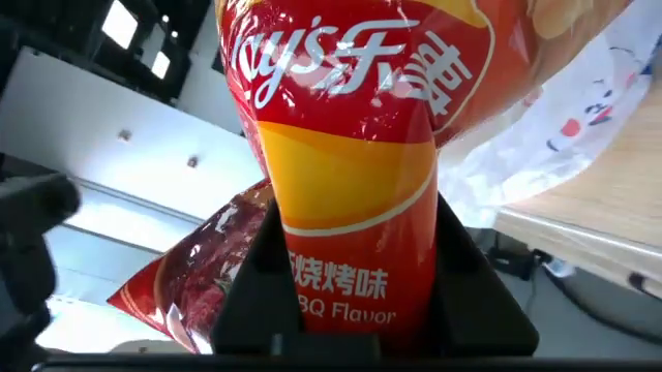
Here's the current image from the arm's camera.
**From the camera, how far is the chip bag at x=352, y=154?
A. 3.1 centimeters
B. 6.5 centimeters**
B

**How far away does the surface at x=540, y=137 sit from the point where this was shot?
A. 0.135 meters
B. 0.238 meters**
B

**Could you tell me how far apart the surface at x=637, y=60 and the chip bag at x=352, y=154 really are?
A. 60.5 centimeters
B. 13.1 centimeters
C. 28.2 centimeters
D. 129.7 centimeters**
C

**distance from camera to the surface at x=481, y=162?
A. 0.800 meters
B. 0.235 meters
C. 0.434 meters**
B

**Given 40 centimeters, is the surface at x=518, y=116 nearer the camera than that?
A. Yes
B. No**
A

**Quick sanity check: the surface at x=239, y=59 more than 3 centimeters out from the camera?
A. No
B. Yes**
B

